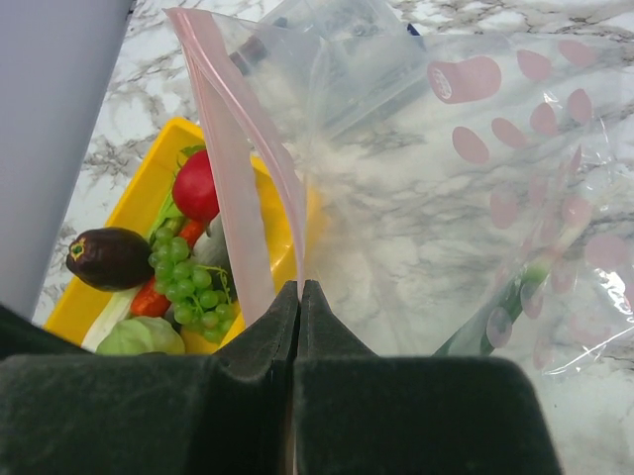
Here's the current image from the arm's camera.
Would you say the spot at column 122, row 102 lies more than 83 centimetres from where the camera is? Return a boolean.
False
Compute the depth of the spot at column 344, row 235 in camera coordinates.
I'd estimate 41.1 centimetres.
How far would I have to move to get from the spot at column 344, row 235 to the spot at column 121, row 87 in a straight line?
49.0 centimetres or so.
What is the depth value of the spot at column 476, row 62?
Estimated at 39.9 centimetres.
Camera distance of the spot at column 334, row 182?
I'd estimate 43.1 centimetres.
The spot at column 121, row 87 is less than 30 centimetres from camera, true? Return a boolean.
False
